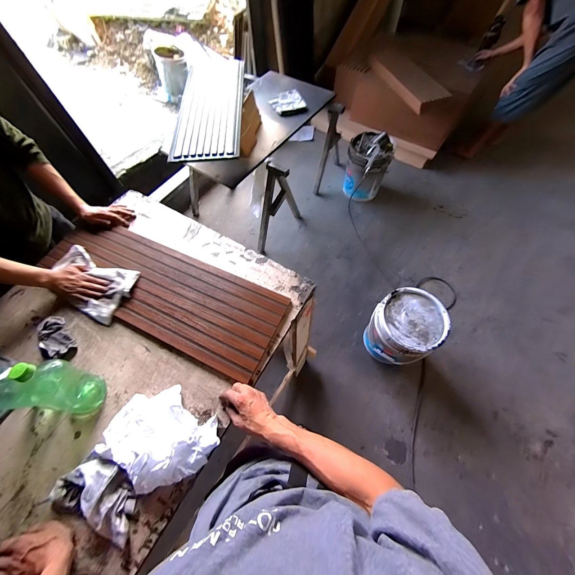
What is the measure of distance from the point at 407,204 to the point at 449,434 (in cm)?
156.2

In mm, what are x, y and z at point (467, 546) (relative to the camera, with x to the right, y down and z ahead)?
(179, 258, 253)

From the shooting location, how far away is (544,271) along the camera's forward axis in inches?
69.72

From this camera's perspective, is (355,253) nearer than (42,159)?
No

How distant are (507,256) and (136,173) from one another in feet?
9.524

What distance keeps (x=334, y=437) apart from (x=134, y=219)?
1.358 m

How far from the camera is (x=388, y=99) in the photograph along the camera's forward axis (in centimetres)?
197.2

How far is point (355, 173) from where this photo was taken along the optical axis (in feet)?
5.668

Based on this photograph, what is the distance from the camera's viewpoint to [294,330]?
0.797m

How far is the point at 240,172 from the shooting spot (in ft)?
4.399

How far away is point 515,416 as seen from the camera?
1352 mm

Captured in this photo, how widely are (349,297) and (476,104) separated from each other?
1.806m

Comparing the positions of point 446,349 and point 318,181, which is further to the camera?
point 318,181

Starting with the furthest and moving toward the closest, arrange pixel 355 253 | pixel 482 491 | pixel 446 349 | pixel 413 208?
pixel 413 208 > pixel 355 253 > pixel 446 349 > pixel 482 491

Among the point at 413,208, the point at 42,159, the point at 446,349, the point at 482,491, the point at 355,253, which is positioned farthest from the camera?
the point at 413,208

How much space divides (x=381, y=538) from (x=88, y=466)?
57.9 centimetres

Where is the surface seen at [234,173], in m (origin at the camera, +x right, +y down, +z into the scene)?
(-0.278, -0.594, 1.328)

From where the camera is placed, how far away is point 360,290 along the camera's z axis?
65.75 inches

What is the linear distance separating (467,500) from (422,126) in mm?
2318

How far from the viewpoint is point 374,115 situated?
6.913 ft

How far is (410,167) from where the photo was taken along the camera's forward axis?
6.596ft

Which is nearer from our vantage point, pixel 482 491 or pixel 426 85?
pixel 482 491

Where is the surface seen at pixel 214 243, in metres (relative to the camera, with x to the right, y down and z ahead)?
(-0.233, -0.140, 0.814)
